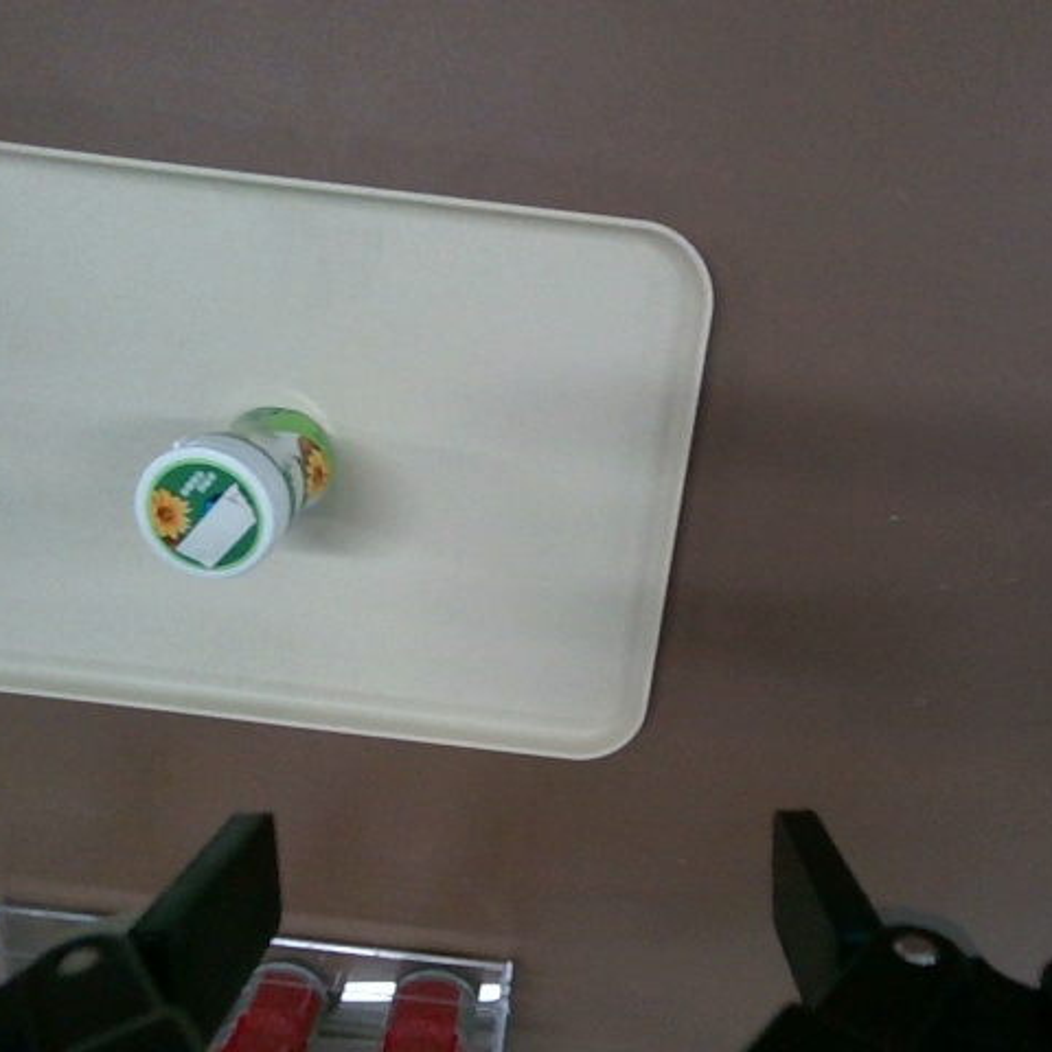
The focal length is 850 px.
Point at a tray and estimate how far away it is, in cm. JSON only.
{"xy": [82, 312], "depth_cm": 38.2}
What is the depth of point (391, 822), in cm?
47.5
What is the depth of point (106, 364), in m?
0.39
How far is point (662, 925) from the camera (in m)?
0.50
